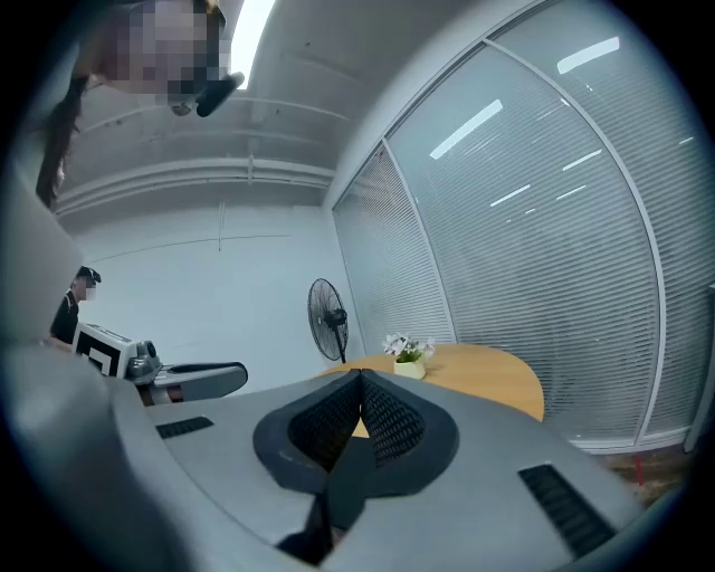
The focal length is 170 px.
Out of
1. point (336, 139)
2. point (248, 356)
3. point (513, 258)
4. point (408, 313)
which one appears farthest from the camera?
point (336, 139)

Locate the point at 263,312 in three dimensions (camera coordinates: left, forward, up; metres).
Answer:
(1.006, 1.566, -0.276)

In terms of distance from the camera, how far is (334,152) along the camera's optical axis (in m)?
1.816

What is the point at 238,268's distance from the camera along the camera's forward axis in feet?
5.068

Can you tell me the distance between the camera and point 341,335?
5.165 ft

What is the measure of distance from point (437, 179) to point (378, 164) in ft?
2.113

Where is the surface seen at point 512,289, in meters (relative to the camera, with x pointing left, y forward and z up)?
(-0.731, 0.662, -0.023)

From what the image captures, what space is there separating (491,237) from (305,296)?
1.721m

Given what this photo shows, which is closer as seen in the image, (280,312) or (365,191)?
(365,191)

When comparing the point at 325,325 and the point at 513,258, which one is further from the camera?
the point at 325,325

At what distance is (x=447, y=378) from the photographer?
524 millimetres

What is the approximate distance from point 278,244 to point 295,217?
45.2cm

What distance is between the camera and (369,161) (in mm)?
1370

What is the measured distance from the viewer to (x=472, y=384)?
42.7cm

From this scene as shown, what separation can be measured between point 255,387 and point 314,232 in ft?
6.137

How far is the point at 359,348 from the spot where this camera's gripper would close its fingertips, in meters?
1.825

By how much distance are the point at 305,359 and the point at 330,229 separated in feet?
5.166

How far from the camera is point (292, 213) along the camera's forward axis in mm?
1994

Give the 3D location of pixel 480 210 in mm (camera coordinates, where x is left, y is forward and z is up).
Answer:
(-621, 732, 390)

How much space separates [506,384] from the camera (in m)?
0.352

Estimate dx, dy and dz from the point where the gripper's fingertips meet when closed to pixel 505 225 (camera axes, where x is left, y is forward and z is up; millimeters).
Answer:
(-703, 541, 345)

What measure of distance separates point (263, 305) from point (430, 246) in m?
1.623

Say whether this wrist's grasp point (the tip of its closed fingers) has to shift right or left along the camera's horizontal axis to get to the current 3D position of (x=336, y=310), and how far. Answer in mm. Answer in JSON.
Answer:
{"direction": "left", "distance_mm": 230}

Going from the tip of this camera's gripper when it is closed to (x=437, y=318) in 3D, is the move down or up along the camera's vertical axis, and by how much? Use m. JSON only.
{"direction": "down", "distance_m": 0.168}

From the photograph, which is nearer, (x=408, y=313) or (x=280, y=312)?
(x=408, y=313)

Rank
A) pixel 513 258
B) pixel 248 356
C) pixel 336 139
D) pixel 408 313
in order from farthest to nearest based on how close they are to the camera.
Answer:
1. pixel 336 139
2. pixel 248 356
3. pixel 408 313
4. pixel 513 258

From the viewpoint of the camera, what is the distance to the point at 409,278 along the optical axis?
1200 millimetres
